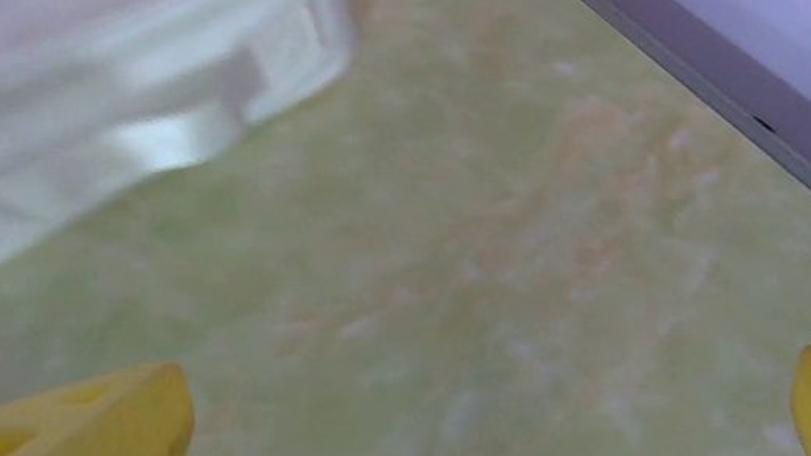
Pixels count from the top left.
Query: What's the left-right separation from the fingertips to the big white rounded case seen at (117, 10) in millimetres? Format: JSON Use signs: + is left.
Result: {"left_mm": 134}
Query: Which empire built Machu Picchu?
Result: The Inca Empire
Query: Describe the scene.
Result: A mottled green surface with pinkish-orange patches fills most of the view. A blurry, glossy white object with a rounded corner is at the upper left, and a straight-edged pale purple-grey object is at the upper right. Yellow gripper fingers show at the lower left and right edges.
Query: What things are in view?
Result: Glossy white object, pale purple-grey object, yellow gripper fingers, mottled surface
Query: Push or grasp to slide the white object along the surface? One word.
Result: Push
